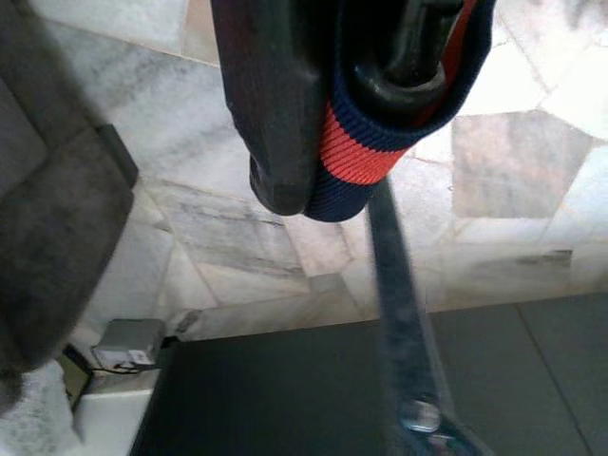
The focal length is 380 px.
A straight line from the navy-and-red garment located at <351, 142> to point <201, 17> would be 27.5 inches long.
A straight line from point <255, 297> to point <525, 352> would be 25.8 inches long.
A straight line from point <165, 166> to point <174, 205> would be 3.9 inches long.
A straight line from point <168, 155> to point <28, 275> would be 15.1 inches long.
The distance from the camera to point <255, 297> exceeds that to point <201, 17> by 16.2 inches.
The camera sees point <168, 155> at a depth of 31.5 inches.
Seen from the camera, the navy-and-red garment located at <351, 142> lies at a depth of 2.5 inches.
